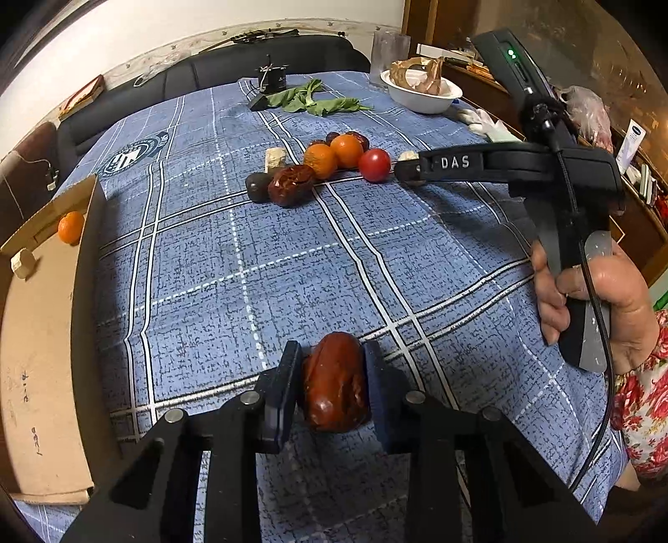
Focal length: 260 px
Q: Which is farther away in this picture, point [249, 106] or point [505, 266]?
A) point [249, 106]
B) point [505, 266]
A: A
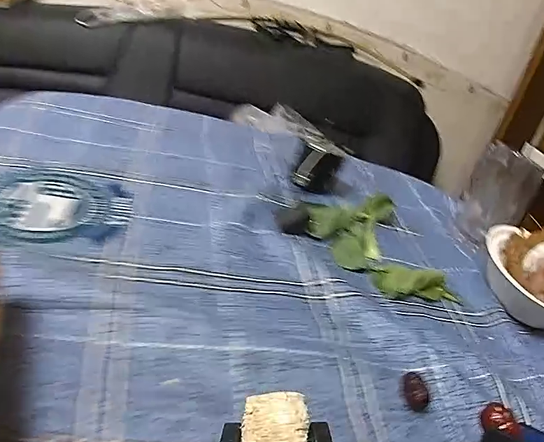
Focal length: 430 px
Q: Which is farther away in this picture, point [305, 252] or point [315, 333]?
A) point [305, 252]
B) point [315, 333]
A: A
